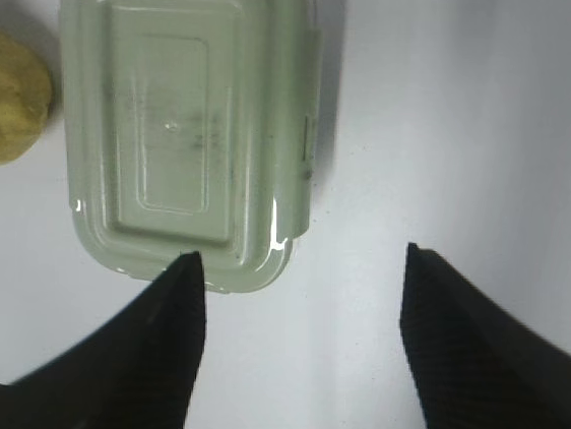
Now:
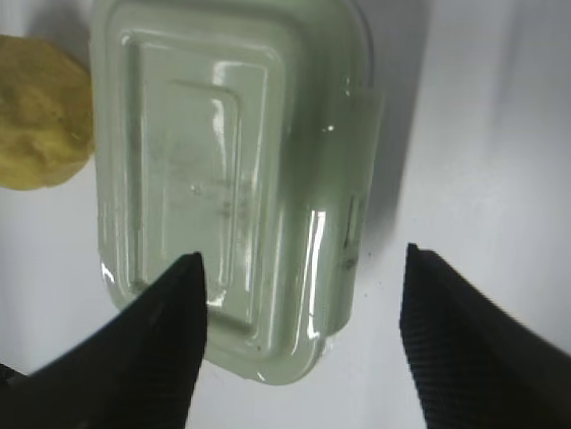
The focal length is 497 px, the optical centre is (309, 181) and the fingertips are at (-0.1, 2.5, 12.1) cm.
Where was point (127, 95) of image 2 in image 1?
[102, 51]
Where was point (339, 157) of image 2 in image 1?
[296, 85]
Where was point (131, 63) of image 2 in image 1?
[105, 23]
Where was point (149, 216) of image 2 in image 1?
[125, 161]
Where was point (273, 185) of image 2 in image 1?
[242, 115]
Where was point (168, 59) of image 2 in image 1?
[139, 16]
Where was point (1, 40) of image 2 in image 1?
out of view
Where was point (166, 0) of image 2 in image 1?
out of view
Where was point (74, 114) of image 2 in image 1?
[29, 89]
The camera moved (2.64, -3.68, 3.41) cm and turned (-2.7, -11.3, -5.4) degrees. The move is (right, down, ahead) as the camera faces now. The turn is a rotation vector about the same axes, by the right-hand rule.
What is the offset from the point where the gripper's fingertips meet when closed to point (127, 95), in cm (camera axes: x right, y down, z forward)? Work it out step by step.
Match in image 1: (102, 51)
Lens distortion: small
Without the rotation = (102, 51) rotated by (2.7, 11.3, 5.4) degrees = (221, 20)
Shift in x = 221 - 127 = 94 px
Pixels from centre = 221 - 309 = -88 px
Depth = (focal length * move right - pixels from centre * move ahead) / shift = (497 * 2.64 - (-88) * 3.41) / 94 = (1312.08 - (-300.08)) / 94 = 1612.16 / 94 = 17.2 cm
Right of the camera = (x - centre x) * depth / focal length = (127 - 309) * 17.2 / 497 = -6.3 cm
Down from the camera = (y - centre y) * depth / focal length = (95 - 181) * 17.2 / 497 = -3.0 cm
From the fingertips = (right, down, depth) - fingertips = (-6.3, -3.0, 17.2) - (-0.1, 2.5, 12.1) = (-6.2, -5.5, 5.1) cm
Between the fingers? no
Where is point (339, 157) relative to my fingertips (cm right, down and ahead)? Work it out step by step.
Match in image 1: (296, 85)
Lens distortion: small
Without the rotation = (296, 85) rotated by (2.7, 11.3, 5.4) degrees = (406, 63)
Shift in y = 63 - 157 = -94 px
Pixels from centre = 63 - 181 = -118 px
Depth = (focal length * move down - pixels from centre * move ahead) / shift = (497 * (-3.68) - (-118) * 3.41) / (-94) = (-1828.96 - (-402.38)) / (-94) = -1426.58 / (-94) = 15.2 cm
Right of the camera = (x - centre x) * depth / focal length = (339 - 309) * 15.2 / 497 = 0.9 cm
Down from the camera = (y - centre y) * depth / focal length = (157 - 181) * 15.2 / 497 = -0.7 cm
From the fingertips = (right, down, depth) - fingertips = (0.9, -0.7, 15.2) - (-0.1, 2.5, 12.1) = (1.0, -3.2, 3.1) cm
Between the fingers? no
